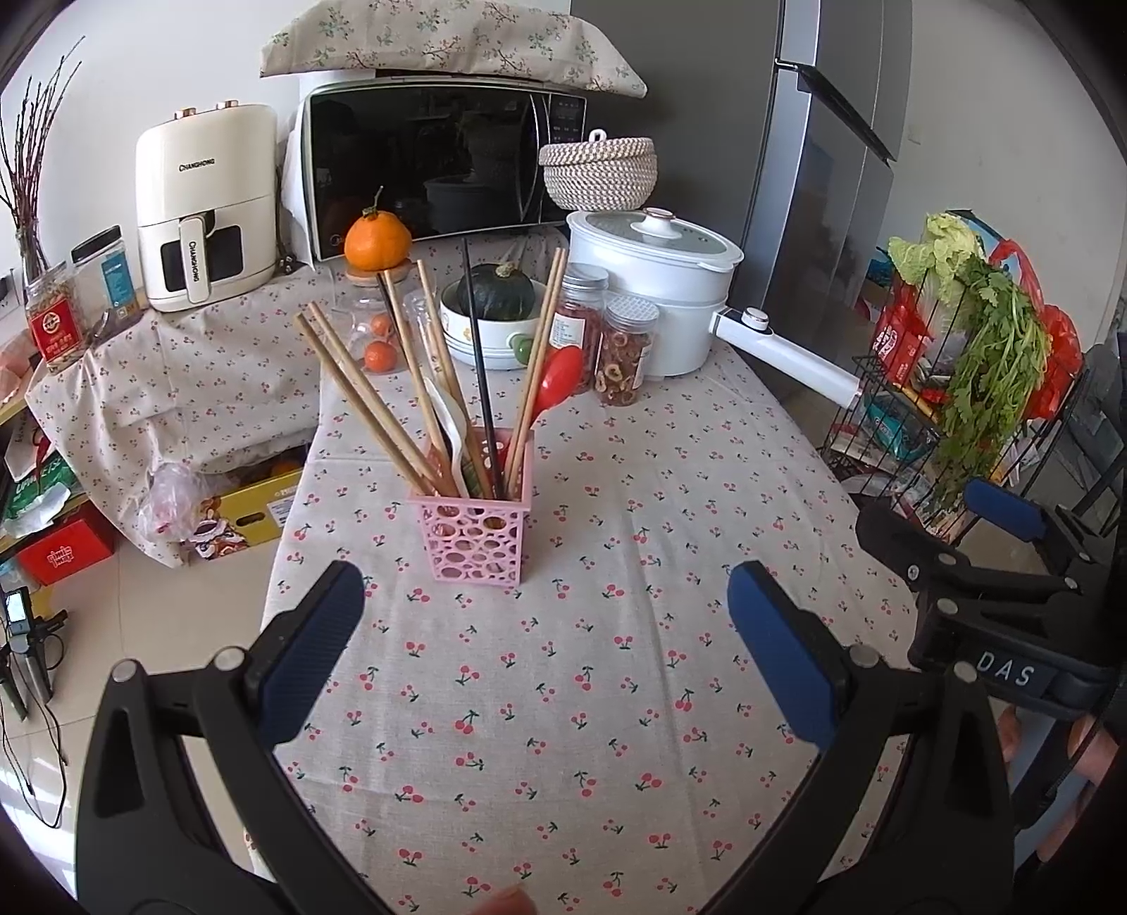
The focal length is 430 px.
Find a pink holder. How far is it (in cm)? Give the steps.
Location: (471, 538)
Endpoints: (414, 505), (530, 510)
Apparent size = √((530 − 414)² + (510 − 505)²) = 116 px
Real size ≈ 7.2 cm
Distance = focal length × real size ÷ apparent size = 430 × 7.2 ÷ 116 = 26.7 cm
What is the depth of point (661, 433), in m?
0.474
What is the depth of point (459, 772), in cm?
20.7
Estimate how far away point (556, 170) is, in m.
0.505
